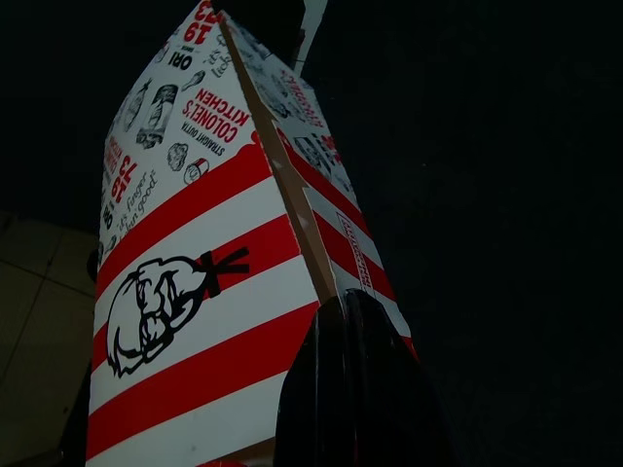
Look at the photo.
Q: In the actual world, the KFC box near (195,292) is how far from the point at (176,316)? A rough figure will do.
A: 1 centimetre
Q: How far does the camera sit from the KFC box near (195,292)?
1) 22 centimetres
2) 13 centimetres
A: 2)
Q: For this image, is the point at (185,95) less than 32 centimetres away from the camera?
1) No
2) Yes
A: 2)
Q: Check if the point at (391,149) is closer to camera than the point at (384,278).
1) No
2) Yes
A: 1)
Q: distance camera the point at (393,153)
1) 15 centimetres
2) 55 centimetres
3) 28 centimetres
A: 2)
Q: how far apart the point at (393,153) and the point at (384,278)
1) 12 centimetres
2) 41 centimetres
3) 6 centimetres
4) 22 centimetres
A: 2)
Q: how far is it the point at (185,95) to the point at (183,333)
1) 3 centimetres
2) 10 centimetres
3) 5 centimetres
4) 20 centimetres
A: 2)
